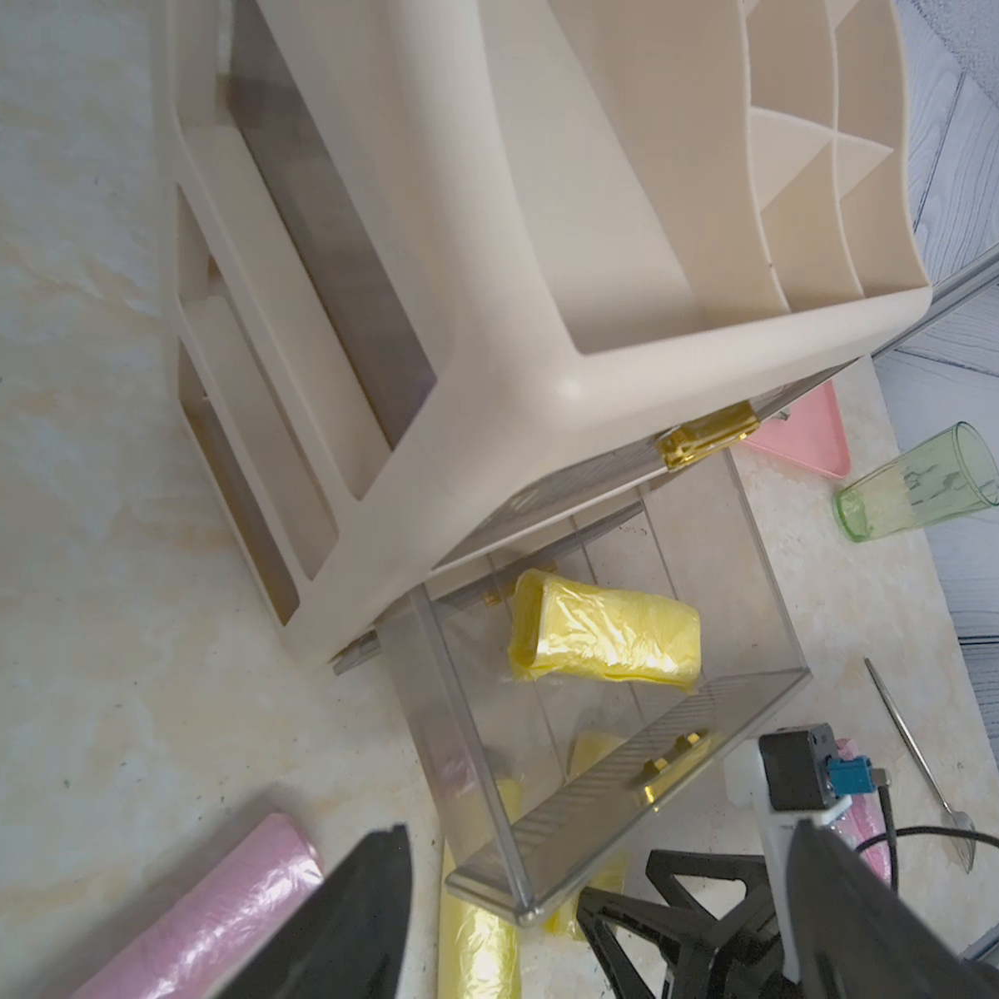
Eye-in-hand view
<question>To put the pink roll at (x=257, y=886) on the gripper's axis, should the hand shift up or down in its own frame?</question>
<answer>down</answer>
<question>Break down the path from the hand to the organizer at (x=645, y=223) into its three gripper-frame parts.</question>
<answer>1.7 cm to the right / 8.9 cm up / 11.1 cm forward</answer>
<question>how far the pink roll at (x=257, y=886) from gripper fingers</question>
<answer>20.4 cm</answer>
